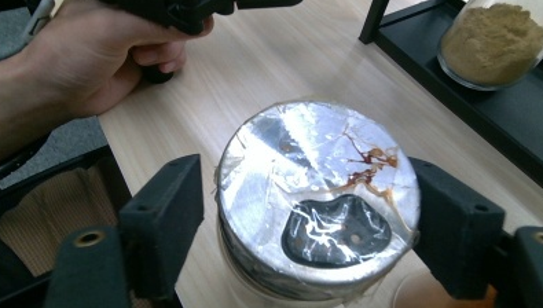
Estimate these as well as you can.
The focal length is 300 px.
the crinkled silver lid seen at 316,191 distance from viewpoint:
7.2 cm
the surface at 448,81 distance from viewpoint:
24.3 cm
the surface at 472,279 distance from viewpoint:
7.2 cm
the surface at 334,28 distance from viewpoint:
29.1 cm
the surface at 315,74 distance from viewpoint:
25.6 cm
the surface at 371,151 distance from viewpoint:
7.8 cm
